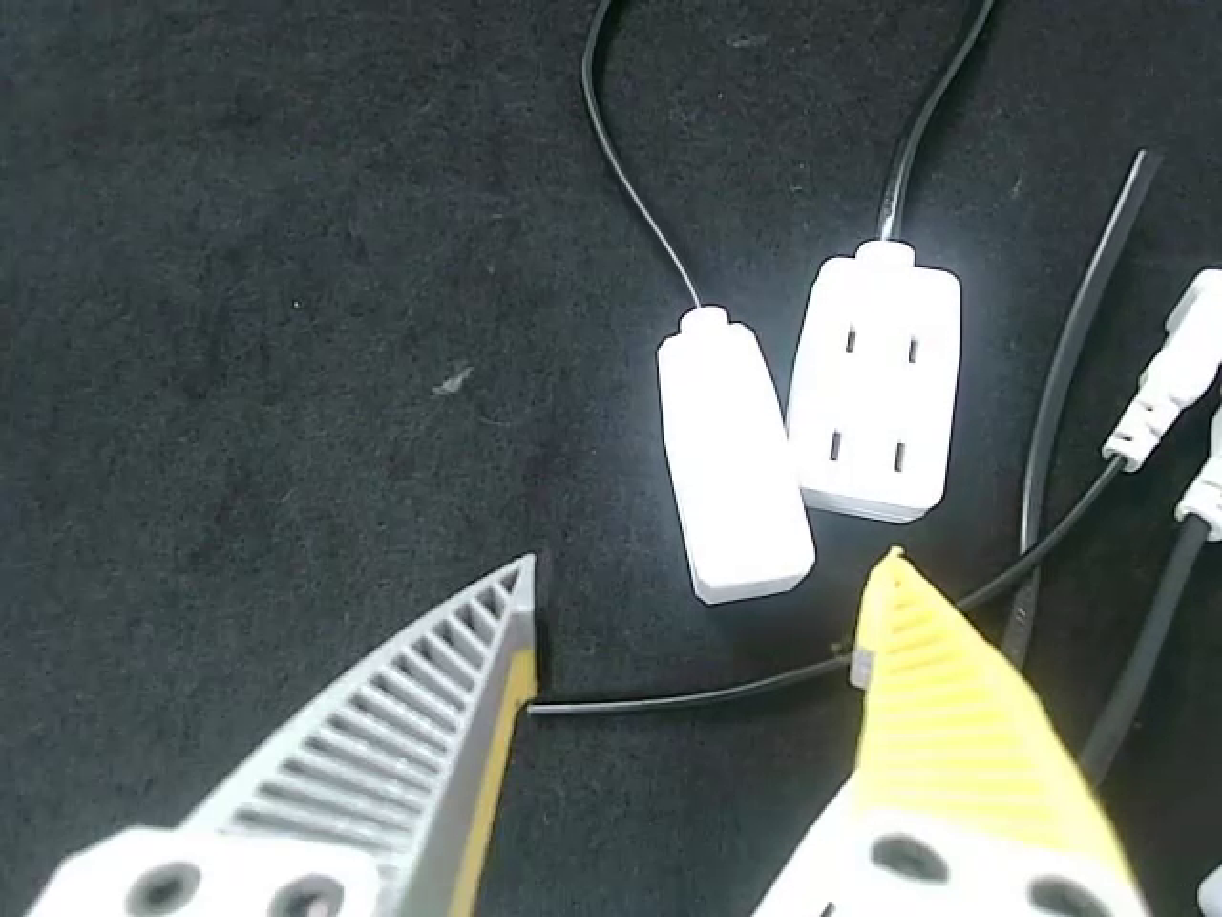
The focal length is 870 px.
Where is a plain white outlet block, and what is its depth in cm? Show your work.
Position in the image: (730, 467)
Edge pixels: (698, 308), (760, 596)
Span in pixels = √((760 - 698)² + (596 - 308)²) = 295 px
True span ≈ 5.4 cm
Distance from the camera = focal length × true span / span in pixels = 870 × 5.4 / 295 = 15.9 cm
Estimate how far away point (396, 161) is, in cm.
19.7
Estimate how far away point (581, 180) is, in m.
0.193
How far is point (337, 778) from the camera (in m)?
0.088
